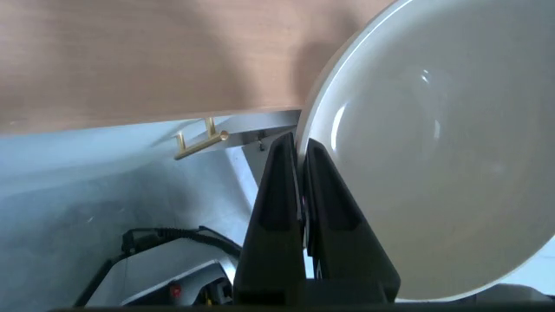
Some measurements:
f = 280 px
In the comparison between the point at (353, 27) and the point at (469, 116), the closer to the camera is the point at (469, 116).
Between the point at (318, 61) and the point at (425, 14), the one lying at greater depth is the point at (318, 61).
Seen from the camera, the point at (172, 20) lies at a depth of 15.5 cm.
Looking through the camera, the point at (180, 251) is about 68.8 cm away.
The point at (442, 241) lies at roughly 17.4 cm from the camera.
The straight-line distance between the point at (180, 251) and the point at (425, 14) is 70.1 cm.
